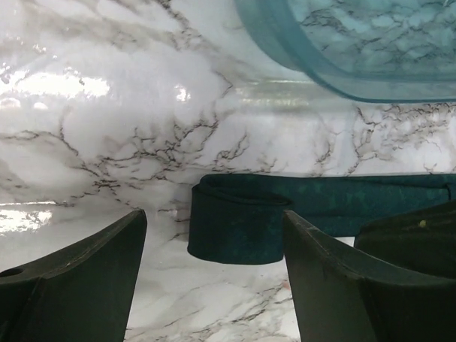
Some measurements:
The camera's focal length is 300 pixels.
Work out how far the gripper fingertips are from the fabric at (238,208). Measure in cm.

approx 3.5 cm

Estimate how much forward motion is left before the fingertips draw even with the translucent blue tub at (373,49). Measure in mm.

It's 157 mm.

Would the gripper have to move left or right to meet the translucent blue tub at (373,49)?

My answer: right.

